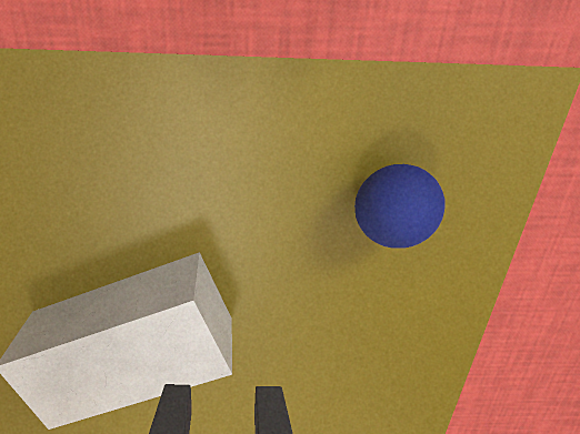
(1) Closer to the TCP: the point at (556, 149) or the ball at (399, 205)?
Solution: ball at (399, 205)
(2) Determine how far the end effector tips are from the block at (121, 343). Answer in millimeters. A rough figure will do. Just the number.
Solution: 105
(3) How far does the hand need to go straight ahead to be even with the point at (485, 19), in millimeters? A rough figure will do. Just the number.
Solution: 130
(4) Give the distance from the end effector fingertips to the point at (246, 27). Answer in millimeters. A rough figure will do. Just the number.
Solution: 155
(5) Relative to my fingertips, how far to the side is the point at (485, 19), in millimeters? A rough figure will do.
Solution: right 110
